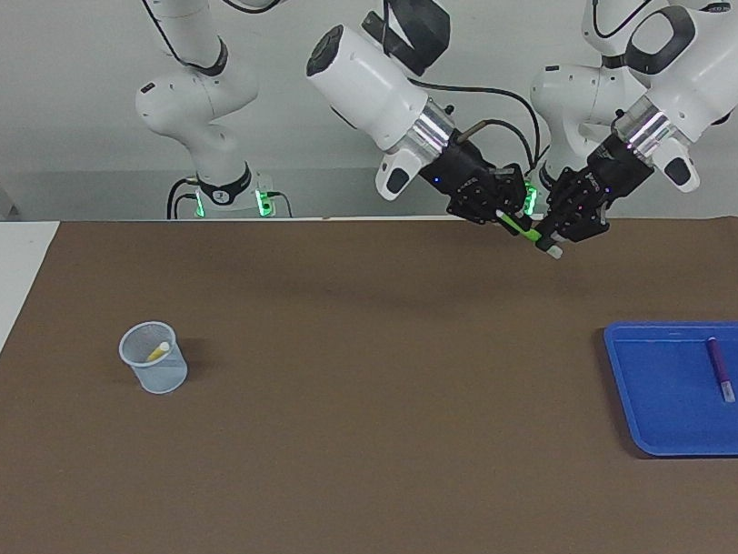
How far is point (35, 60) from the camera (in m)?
1.553
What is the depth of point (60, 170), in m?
1.853
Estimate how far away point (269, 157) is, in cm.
185.9
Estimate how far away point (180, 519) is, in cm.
85.8
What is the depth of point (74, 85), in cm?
161.8
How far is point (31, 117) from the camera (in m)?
1.690
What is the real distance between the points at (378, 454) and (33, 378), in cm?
63.0
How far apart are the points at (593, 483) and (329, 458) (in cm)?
43.0
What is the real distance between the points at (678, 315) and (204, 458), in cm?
91.7
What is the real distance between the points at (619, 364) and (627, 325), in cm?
9.2
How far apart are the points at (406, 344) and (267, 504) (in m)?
0.374
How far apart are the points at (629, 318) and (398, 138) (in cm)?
63.0
